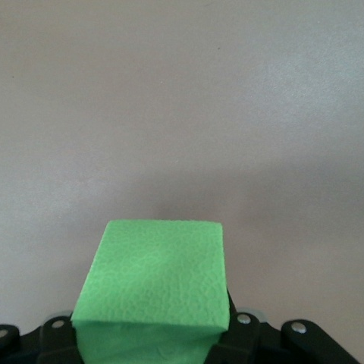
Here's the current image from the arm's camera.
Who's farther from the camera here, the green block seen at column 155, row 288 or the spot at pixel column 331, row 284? The spot at pixel column 331, row 284 is further away.
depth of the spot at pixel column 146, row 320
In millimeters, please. 101 mm or so.
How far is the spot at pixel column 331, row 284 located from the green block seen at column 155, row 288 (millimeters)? I'd say 234 mm.
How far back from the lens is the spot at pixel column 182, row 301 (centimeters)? It's about 10.8 cm away.
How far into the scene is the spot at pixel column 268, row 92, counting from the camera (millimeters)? That's 266 mm.
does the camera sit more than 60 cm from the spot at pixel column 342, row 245 No
